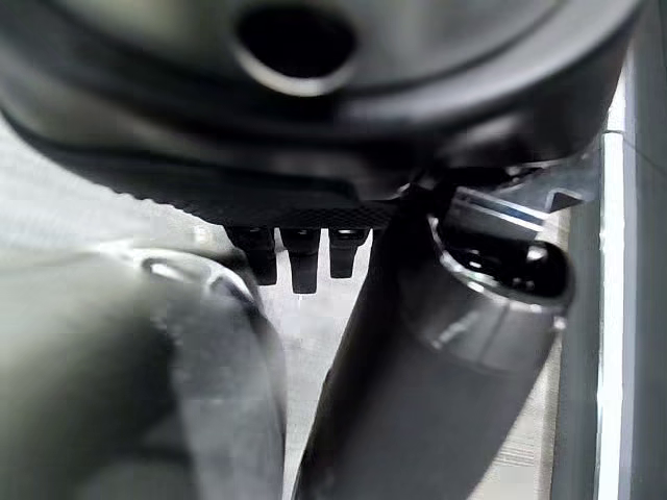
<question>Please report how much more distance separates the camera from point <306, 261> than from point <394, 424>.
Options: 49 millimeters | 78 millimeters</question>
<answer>78 millimeters</answer>
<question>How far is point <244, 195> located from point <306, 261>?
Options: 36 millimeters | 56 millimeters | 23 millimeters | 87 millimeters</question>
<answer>87 millimeters</answer>
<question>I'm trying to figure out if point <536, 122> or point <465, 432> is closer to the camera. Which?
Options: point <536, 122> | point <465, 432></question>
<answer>point <536, 122></answer>
